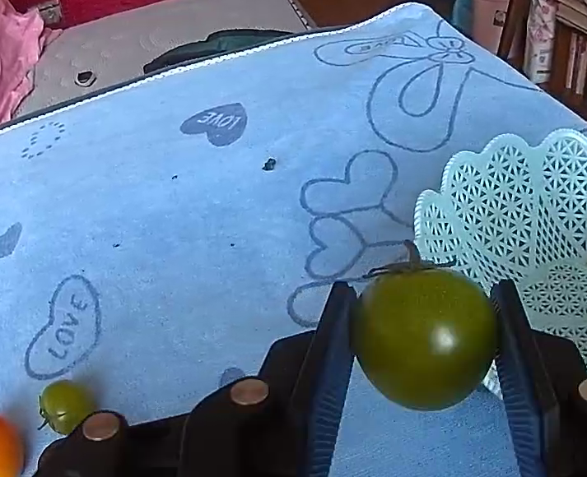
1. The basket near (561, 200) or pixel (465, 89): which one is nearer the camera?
the basket near (561, 200)
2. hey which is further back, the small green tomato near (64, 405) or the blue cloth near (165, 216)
the blue cloth
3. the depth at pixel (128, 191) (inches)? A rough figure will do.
around 16 inches
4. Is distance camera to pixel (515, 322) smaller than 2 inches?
no
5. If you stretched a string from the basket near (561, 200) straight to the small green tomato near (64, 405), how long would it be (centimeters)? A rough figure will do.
around 30 centimeters
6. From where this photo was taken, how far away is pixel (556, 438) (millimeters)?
around 69 millimeters
